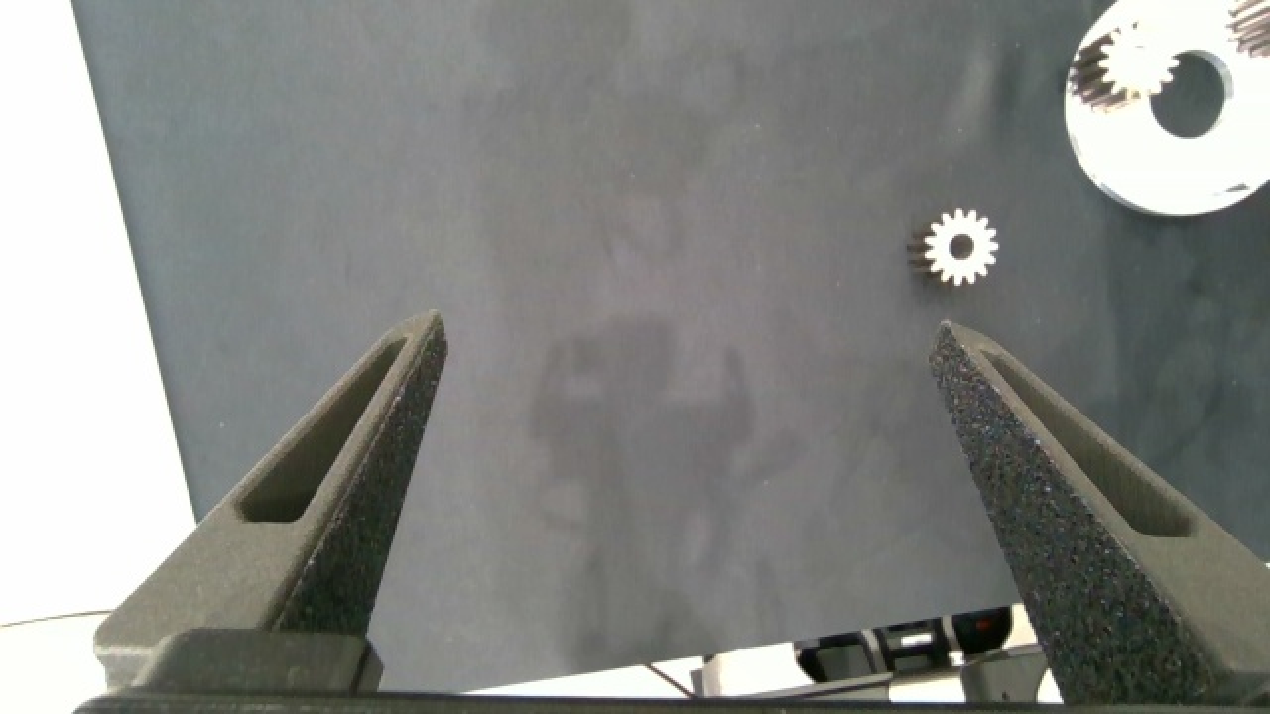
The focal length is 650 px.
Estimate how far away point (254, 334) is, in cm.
38.9
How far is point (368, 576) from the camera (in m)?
0.088
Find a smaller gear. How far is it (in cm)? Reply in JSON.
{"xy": [959, 256], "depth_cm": 37.5}
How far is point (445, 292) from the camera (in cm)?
38.9
